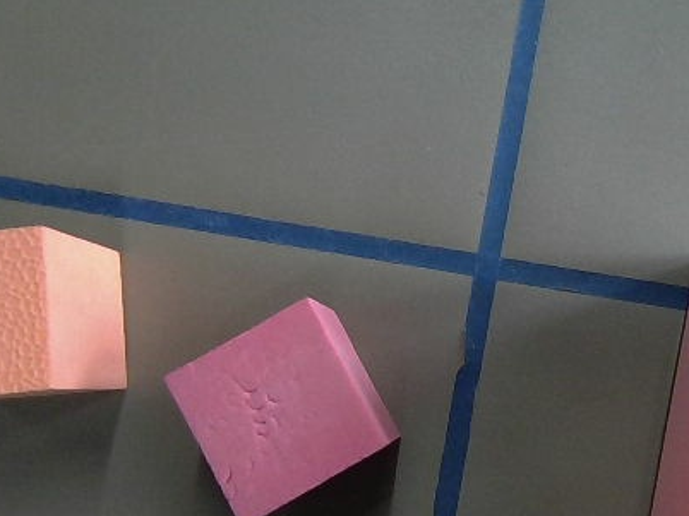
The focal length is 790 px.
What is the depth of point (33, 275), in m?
0.289
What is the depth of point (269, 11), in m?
0.352
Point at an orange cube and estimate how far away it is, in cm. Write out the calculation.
Pixel: (11, 312)
Opposite edges: (1, 230), (12, 394)
Size in pixels = √((12 − 1)² + (394 − 230)²) = 164 px
Real size ≈ 6.0 cm
Depth = focal length × real size ÷ size in pixels = 790 × 6.0 ÷ 164 = 28.9 cm
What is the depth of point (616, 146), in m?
0.344
